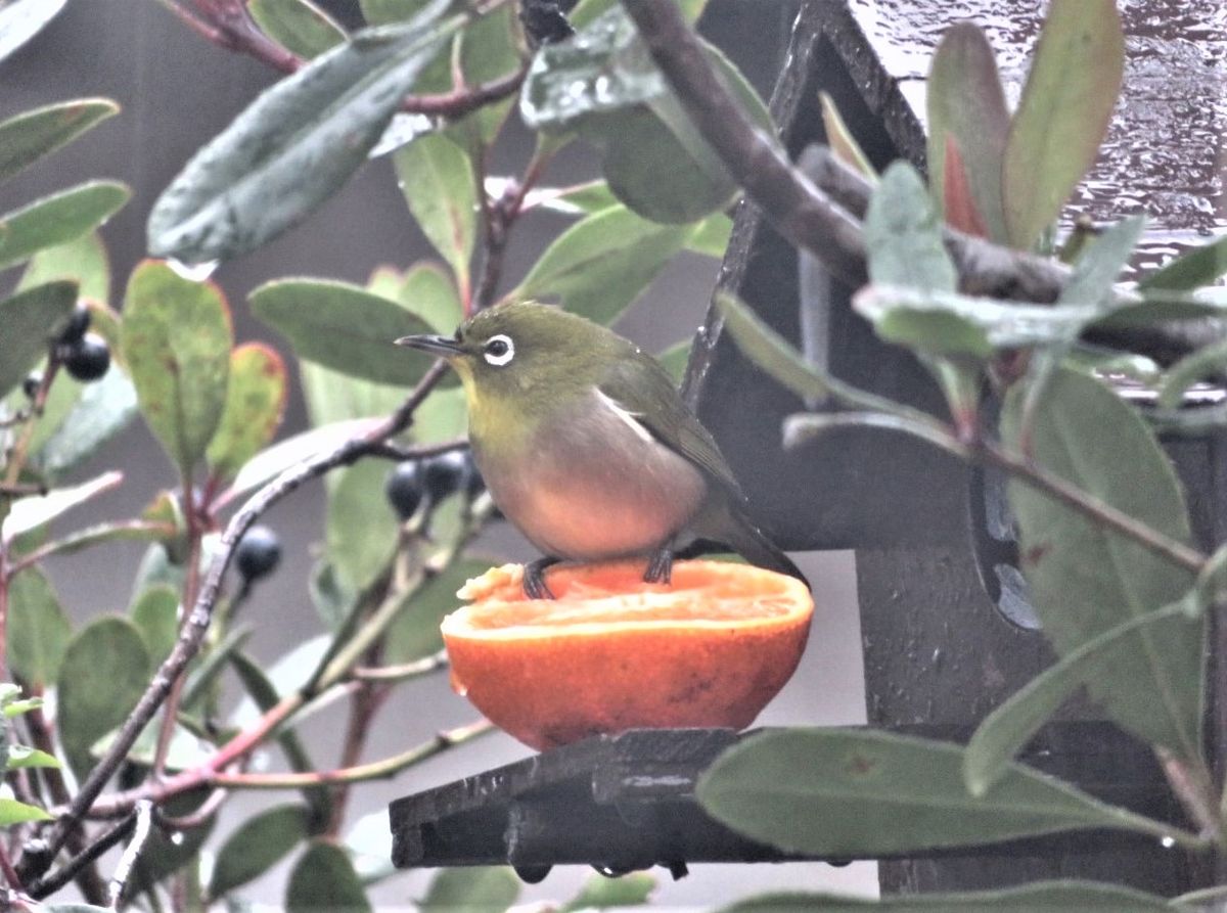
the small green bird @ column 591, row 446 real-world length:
11.1 cm.
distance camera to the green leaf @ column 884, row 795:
43.5 cm.
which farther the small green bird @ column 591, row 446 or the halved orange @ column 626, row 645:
The small green bird.
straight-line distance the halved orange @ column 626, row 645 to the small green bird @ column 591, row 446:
10.5 cm.
